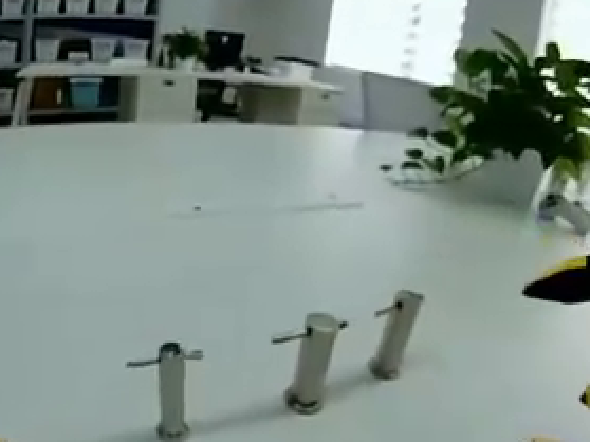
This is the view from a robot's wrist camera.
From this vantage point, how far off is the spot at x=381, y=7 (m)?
about 3.636 meters

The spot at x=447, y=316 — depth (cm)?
about 40.9 centimeters

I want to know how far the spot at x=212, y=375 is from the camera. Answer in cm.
about 28.3 centimeters

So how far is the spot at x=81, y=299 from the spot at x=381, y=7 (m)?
about 3.964 meters

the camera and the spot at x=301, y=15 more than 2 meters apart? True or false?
true

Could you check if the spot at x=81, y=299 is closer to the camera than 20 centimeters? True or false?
false

